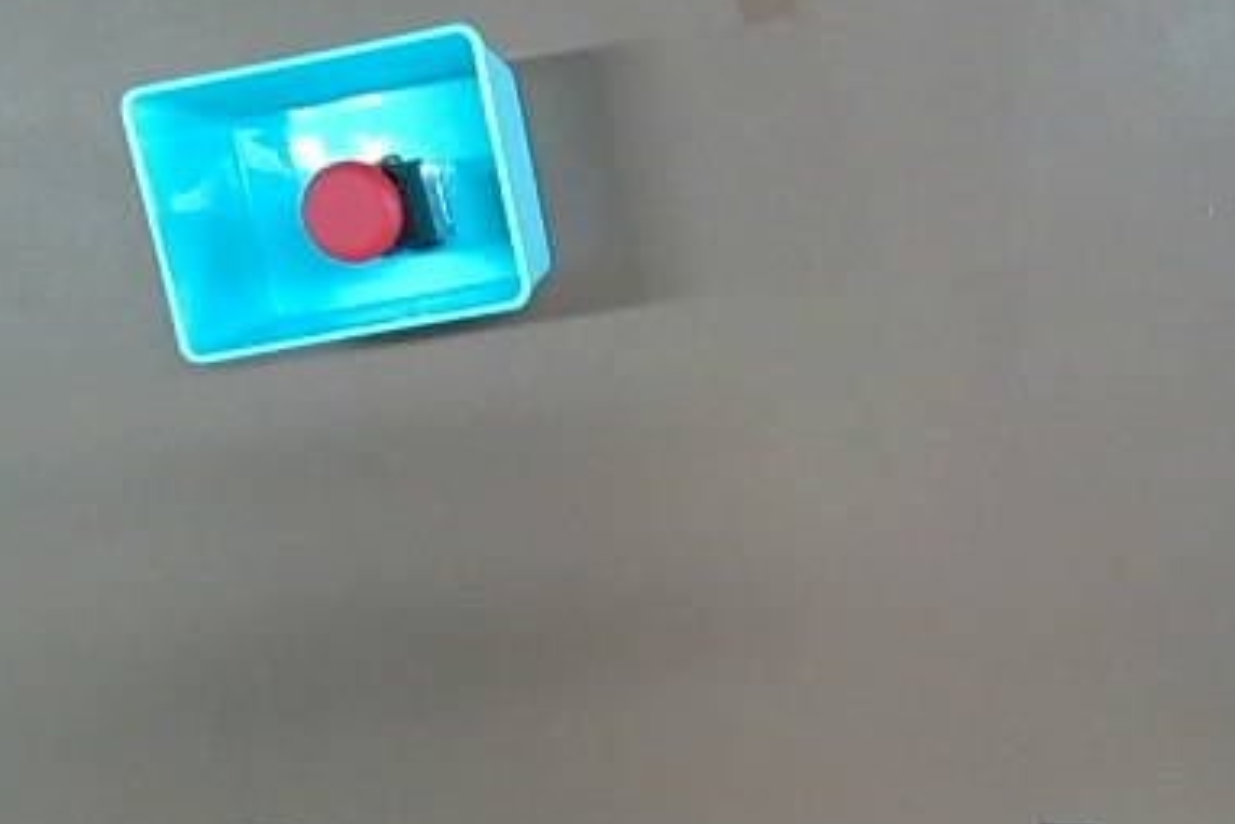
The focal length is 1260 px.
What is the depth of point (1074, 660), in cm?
56.1
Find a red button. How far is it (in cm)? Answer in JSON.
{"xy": [350, 211], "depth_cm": 47.0}
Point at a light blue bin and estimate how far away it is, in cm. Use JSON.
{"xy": [231, 147], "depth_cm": 54.1}
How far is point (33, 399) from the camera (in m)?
0.57
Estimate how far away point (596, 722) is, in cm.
58.1
